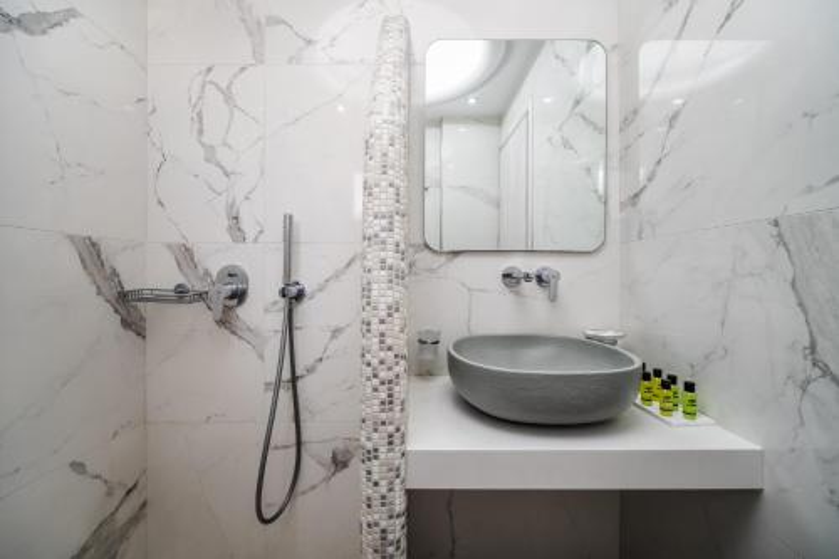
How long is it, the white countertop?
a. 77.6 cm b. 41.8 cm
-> a.
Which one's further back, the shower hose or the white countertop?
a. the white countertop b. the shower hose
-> b.
